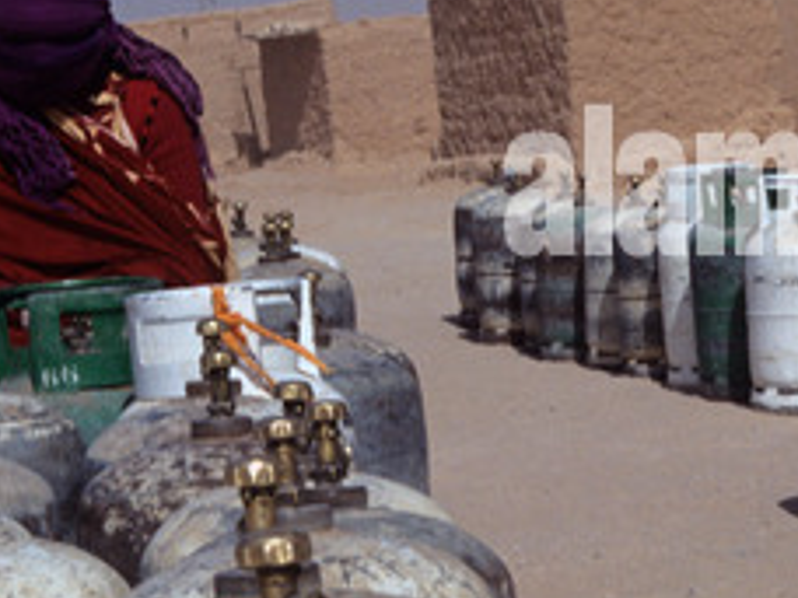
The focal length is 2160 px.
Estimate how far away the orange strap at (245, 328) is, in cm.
436.9
